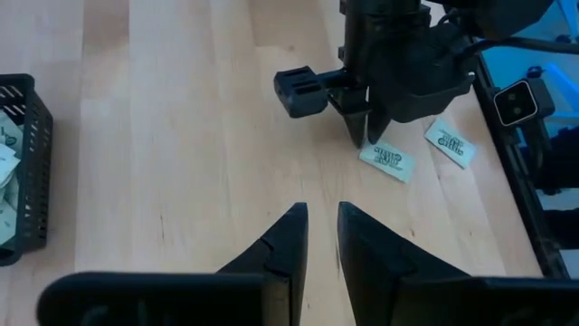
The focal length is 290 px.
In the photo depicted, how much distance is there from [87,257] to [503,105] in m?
0.474

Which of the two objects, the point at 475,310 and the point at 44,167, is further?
the point at 44,167

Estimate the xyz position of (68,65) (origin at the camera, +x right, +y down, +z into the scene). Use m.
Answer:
(-0.238, -0.107, 0.309)

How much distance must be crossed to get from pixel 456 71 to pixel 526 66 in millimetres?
272

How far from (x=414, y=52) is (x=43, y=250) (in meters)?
0.351

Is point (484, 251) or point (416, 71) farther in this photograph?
point (484, 251)

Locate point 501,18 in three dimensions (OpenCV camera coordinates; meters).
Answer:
(0.123, -0.087, 0.171)

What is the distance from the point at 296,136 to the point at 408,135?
0.135m

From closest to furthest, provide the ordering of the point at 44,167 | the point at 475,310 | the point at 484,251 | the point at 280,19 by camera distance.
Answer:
the point at 475,310
the point at 44,167
the point at 484,251
the point at 280,19

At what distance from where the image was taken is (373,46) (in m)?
0.227

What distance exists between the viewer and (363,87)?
0.860ft

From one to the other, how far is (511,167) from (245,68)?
0.335 m

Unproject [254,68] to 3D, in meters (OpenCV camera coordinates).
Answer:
(-0.044, -0.114, 0.341)

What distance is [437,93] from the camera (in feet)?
0.701

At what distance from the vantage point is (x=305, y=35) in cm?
36.6

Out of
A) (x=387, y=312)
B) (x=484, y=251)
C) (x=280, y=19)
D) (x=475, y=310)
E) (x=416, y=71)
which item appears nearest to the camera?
(x=475, y=310)

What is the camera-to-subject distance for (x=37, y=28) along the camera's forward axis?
1.037 feet

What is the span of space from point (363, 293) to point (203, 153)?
0.832 feet

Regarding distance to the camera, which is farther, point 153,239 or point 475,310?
point 153,239

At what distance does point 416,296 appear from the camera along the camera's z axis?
0.051 metres

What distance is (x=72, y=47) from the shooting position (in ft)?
1.036

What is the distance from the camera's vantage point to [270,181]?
30.4cm

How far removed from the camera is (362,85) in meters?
0.261
